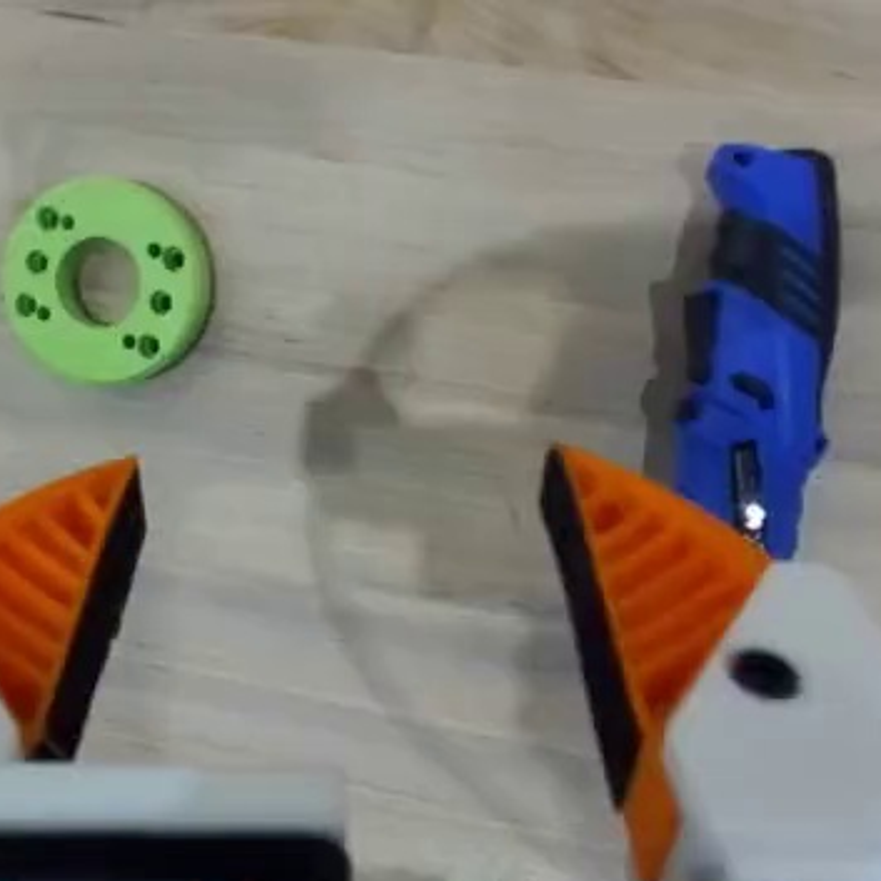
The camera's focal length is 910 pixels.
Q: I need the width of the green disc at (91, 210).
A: Roughly 92 mm.
